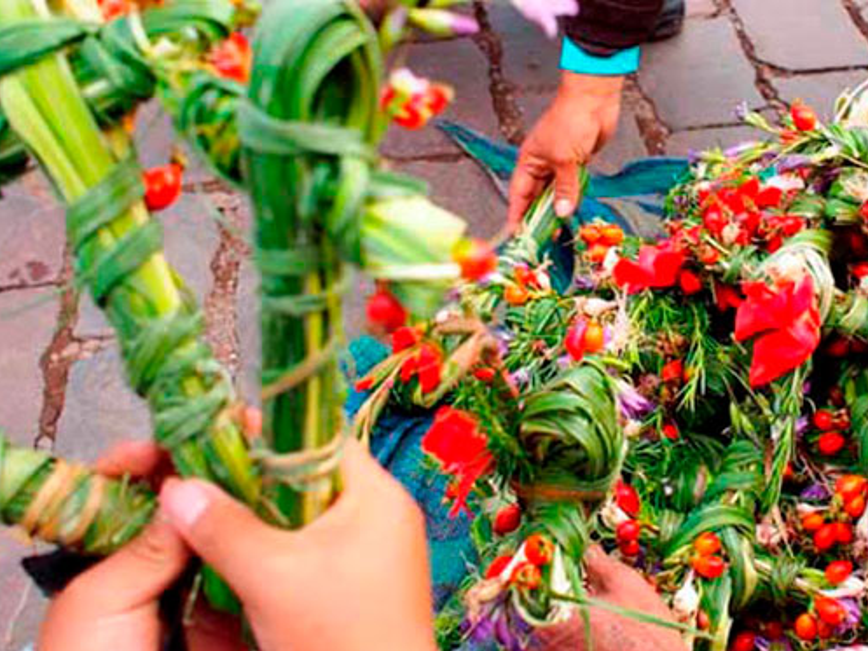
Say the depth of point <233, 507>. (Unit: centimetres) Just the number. 96.3
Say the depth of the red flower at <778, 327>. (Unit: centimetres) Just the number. 135.0
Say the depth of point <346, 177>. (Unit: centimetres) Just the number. 85.7
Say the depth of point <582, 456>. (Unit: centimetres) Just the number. 117.8
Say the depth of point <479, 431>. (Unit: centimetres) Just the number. 120.5
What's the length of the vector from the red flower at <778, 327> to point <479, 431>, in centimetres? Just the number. 26.6
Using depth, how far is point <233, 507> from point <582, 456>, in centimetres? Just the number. 28.4
